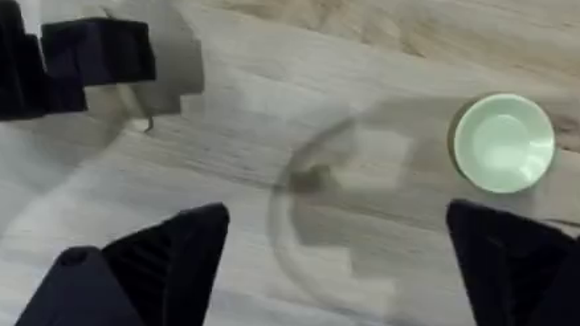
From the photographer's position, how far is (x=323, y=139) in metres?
0.403

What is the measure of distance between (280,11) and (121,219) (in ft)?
0.725

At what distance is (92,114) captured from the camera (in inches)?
16.75

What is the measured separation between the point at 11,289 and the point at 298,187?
26.8 centimetres

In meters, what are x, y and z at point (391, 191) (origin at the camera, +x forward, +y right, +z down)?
(0.398, 0.085, 0.024)

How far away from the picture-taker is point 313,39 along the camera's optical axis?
0.399m

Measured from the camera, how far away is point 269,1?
402mm

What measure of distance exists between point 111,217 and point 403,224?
0.815 ft

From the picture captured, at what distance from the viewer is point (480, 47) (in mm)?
383

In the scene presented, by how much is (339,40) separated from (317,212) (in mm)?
143

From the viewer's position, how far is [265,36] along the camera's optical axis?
404 millimetres

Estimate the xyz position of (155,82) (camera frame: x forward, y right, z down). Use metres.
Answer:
(0.417, -0.111, -0.066)

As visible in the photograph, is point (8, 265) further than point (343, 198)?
Yes

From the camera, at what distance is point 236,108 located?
0.410m

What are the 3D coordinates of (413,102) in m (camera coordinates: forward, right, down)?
(0.392, 0.102, -0.050)

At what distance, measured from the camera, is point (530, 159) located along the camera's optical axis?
374mm

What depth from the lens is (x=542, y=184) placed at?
0.383m

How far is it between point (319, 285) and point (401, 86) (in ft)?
0.593

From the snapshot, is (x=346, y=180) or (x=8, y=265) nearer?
(x=346, y=180)

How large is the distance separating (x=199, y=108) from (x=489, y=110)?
0.777ft

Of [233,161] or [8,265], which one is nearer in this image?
[233,161]
